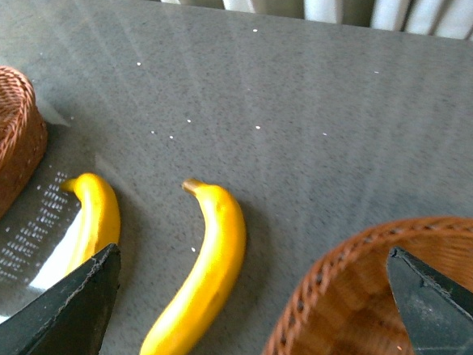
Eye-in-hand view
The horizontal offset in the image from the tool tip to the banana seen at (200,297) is 3.1 centimeters to the left.
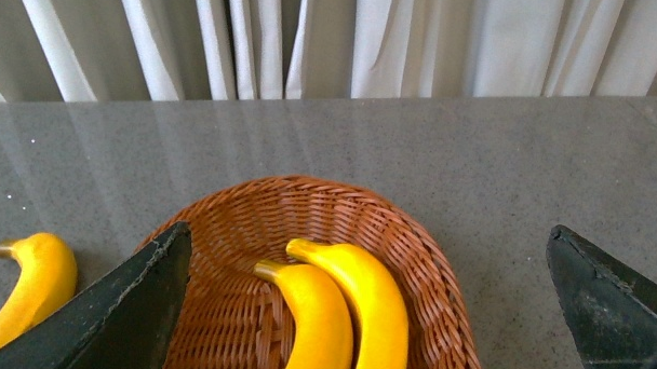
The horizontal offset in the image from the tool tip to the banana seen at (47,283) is 23.4 centimeters to the left.
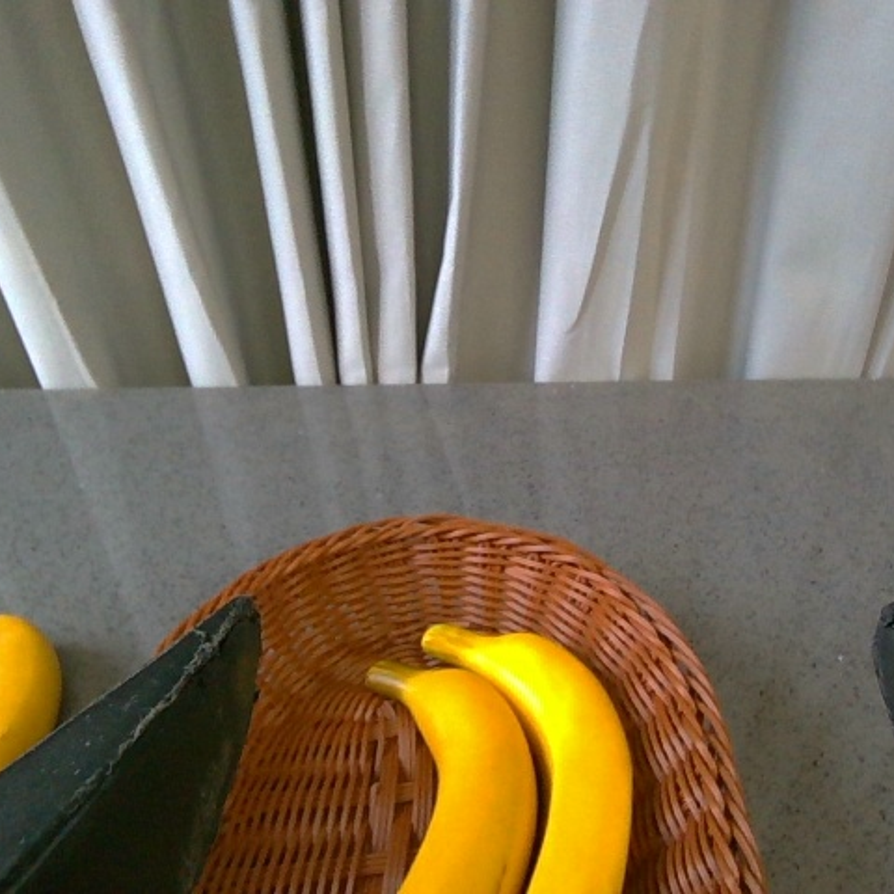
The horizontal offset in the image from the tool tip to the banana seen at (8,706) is 23.4 centimeters to the left.
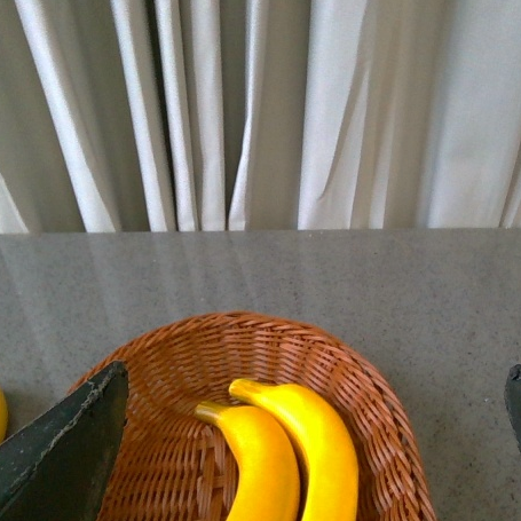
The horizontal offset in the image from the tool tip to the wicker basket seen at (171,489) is 8.4 centimeters to the left.
